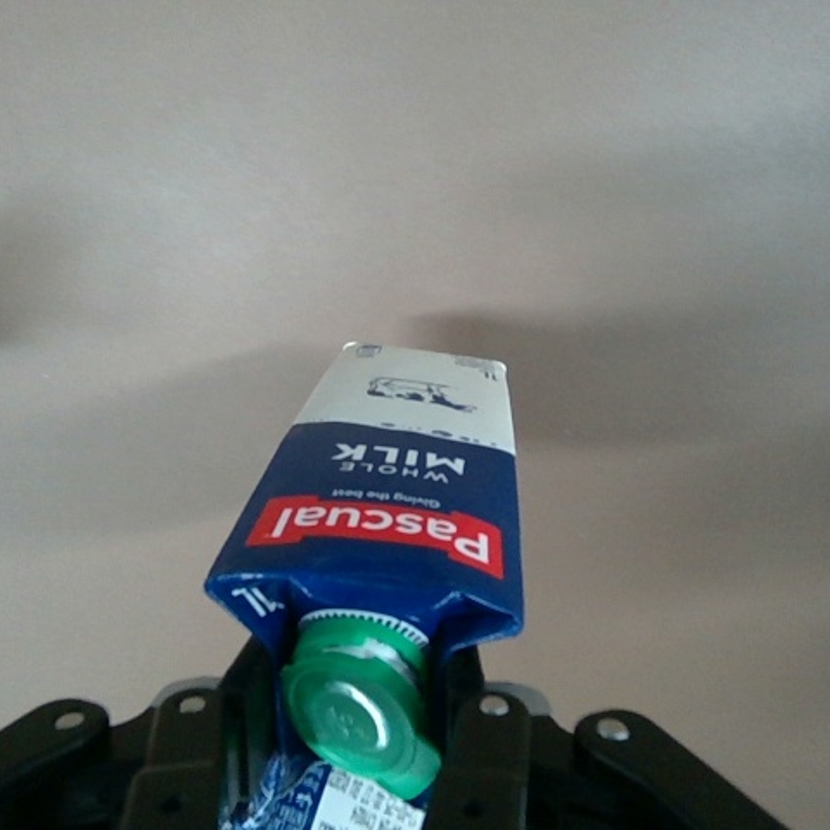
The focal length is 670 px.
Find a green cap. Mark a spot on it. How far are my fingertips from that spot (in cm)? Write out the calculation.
Where the fingertips would meet: pixel (364, 675), depth ≈ 16.4 cm
Green cap: pixel (362, 709), depth ≈ 12.9 cm
Ahead = object depth - fingertip depth = 12.9 - 16.4 = -3.5 cm
Right of the fingertips ≈ 0.2 cm
Down from the fingertips ≈ -0.7 cm
Total distance = sqrt(ahead^2 + right^2 + down^2) = sqrt((-3.5)^2 + 0.2^2 + (-0.7)^2) = 3.6 cm
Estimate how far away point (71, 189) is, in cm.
37.8
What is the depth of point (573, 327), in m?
0.397
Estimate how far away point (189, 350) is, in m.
0.406
